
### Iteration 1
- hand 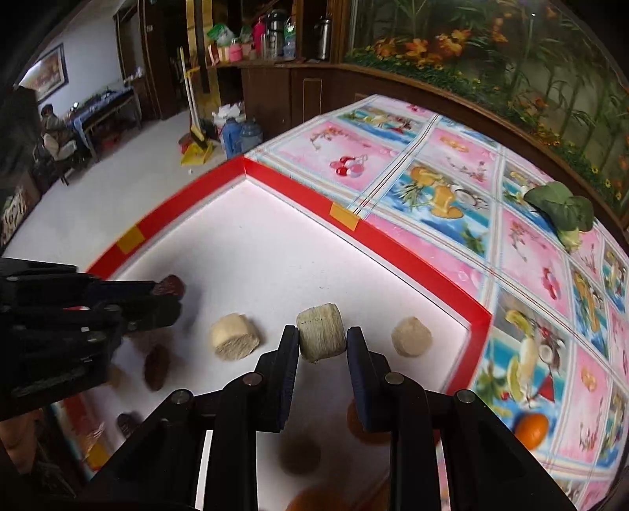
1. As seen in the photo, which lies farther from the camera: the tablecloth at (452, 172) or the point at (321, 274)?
the tablecloth at (452, 172)
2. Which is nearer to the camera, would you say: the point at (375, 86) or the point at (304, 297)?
the point at (304, 297)
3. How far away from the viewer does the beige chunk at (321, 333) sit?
12.4 cm
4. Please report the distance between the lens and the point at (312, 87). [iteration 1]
104.0 cm

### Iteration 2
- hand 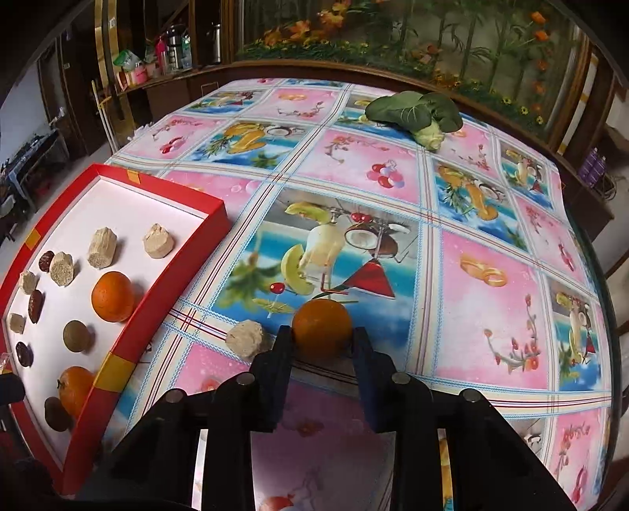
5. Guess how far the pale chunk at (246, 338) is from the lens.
11.9 cm
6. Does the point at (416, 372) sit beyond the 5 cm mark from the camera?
yep
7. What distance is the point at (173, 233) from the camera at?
16.4 cm
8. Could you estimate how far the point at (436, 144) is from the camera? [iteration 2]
26.8 cm
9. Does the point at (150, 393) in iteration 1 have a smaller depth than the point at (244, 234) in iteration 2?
yep
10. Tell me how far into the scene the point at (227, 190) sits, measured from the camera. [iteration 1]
22.1 cm
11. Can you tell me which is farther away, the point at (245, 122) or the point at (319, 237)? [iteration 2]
the point at (245, 122)
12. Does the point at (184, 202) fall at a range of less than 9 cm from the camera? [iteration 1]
nope
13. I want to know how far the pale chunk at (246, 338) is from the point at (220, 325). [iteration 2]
2.6 cm
